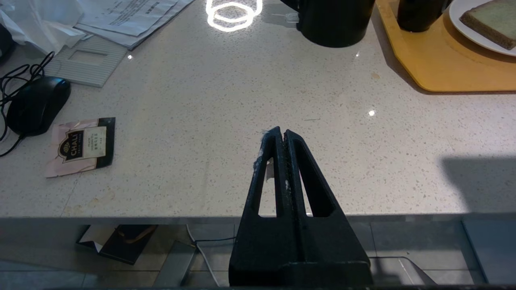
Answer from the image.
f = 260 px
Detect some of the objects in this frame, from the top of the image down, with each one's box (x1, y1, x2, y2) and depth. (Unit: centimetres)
- yellow tray: [376, 0, 516, 92]; 47.8 cm
- black kettle: [281, 0, 375, 48]; 46.7 cm
- white paper sheet: [75, 0, 194, 49]; 49.7 cm
- white paper sheet: [0, 0, 85, 54]; 50.7 cm
- gray plastic panel: [45, 36, 127, 87]; 46.1 cm
- black computer mouse: [6, 77, 71, 136]; 40.6 cm
- pink tea bag packet: [45, 118, 115, 177]; 38.7 cm
- gray plastic panel: [153, 241, 196, 288]; 101.6 cm

